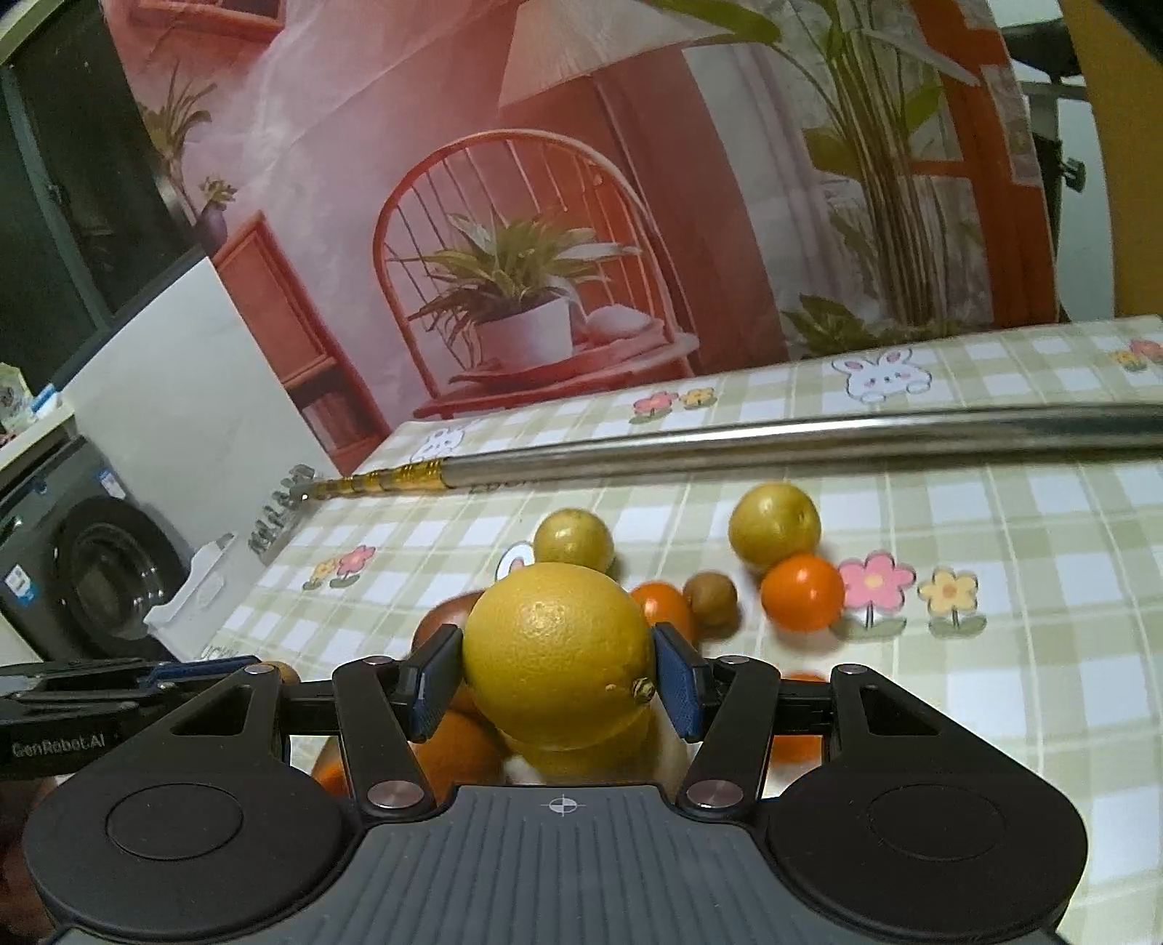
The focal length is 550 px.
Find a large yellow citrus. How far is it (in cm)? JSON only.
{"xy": [557, 654], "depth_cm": 12.2}
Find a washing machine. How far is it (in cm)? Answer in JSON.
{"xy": [95, 573], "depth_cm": 114.6}
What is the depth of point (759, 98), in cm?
46.0
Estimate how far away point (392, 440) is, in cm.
74.5
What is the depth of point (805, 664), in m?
0.232
